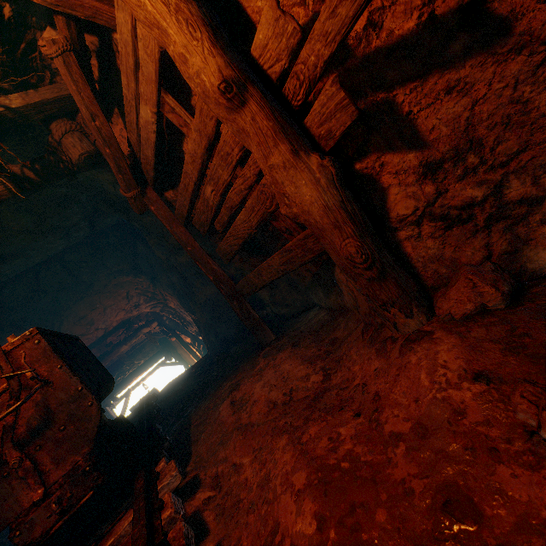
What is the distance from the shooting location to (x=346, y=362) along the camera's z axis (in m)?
2.22

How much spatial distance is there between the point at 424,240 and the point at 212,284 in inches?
209

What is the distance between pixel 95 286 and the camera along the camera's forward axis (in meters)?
8.60

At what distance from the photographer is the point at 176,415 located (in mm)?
4637

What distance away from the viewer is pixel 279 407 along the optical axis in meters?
2.31

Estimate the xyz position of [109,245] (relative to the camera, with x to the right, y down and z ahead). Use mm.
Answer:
(-4820, -818, 8055)

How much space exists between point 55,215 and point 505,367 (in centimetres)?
731

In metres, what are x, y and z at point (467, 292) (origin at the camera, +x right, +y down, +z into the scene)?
(1.00, 0.10, 1.40)

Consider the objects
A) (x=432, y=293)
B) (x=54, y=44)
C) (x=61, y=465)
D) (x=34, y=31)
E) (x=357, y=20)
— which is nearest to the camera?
(x=357, y=20)

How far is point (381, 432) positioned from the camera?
4.44 ft

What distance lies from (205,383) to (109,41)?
4.98 m

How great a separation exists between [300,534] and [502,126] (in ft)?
7.20

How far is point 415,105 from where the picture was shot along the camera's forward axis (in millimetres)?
1493

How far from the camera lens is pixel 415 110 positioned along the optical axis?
1.50 metres

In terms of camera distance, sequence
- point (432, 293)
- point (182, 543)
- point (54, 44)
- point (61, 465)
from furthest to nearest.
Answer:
point (54, 44), point (61, 465), point (432, 293), point (182, 543)

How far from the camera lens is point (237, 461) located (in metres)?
2.13

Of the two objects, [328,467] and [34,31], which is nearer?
[328,467]

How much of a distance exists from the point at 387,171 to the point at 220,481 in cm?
249

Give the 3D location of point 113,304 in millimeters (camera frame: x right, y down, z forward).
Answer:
(-5737, 1154, 9844)

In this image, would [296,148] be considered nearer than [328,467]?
No

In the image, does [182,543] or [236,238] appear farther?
[236,238]

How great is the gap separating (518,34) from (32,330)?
10.7 feet

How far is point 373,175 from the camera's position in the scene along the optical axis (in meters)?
1.68
